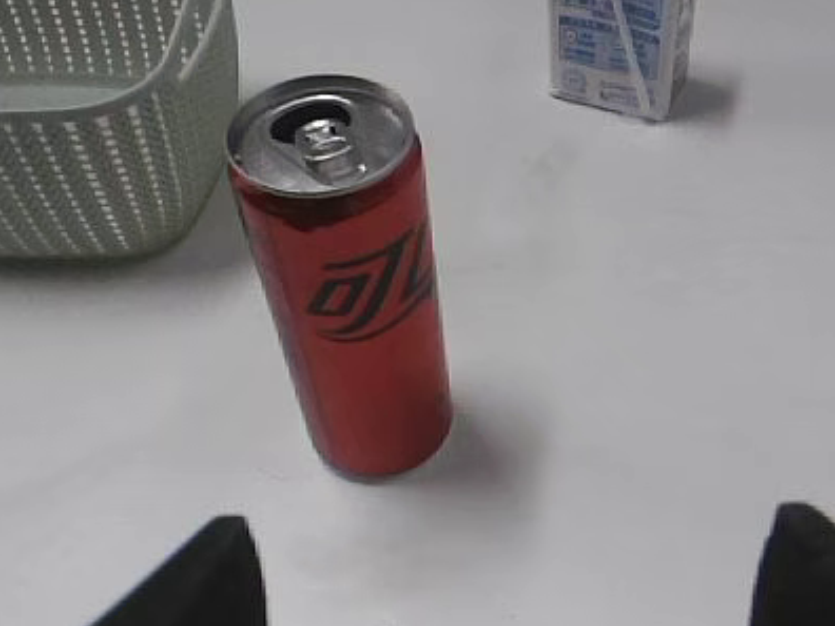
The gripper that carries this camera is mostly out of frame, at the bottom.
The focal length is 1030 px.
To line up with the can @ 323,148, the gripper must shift left.
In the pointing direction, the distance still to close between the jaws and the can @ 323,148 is 7.5 inches.
